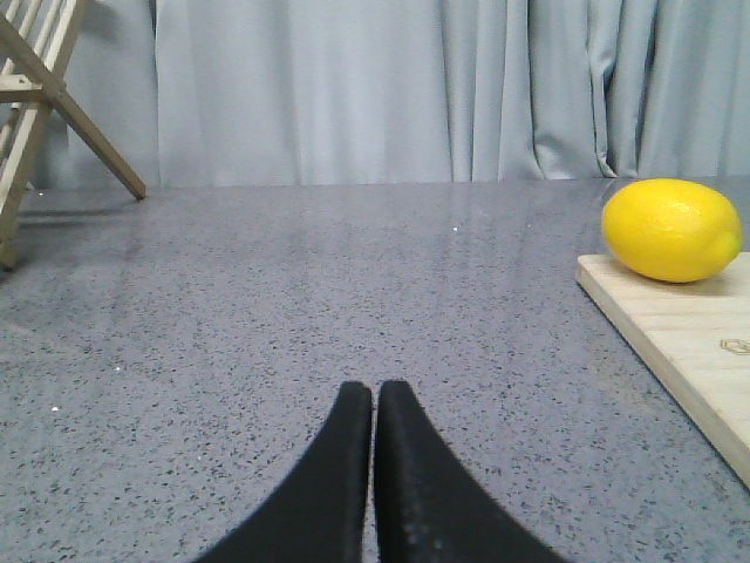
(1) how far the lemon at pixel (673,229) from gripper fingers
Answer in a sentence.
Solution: The distance separating the lemon at pixel (673,229) from the fingertips is 29.2cm.
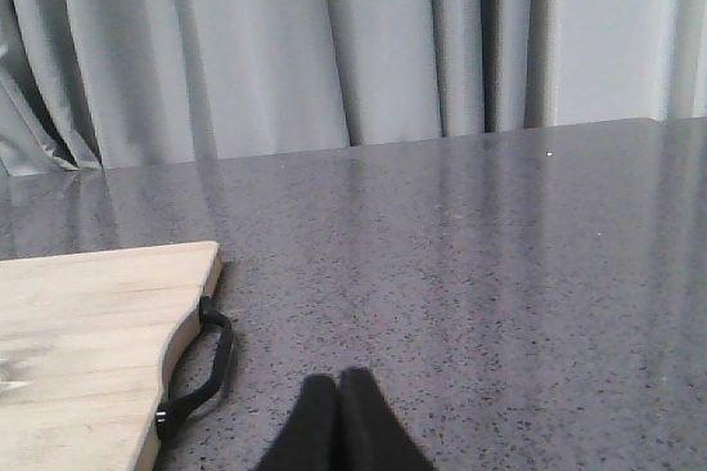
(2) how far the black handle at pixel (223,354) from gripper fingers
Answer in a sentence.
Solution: The distance separating the black handle at pixel (223,354) from the fingertips is 20.1cm.
